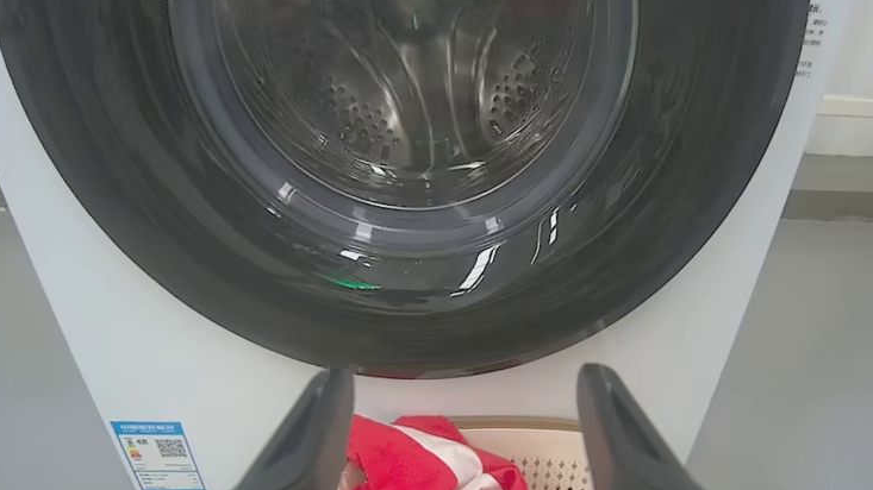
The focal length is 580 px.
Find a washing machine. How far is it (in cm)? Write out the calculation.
Position in the image: (392, 110)
Endpoints: (1, 185), (789, 185)
Apparent span = 789 - 1 = 788 px
Real span ≈ 61.2 cm
Depth = focal length × real span / apparent span = 580 × 61.2 / 788 = 45.0 cm
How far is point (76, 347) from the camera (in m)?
0.517
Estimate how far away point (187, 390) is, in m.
0.550
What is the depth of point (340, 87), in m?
0.440
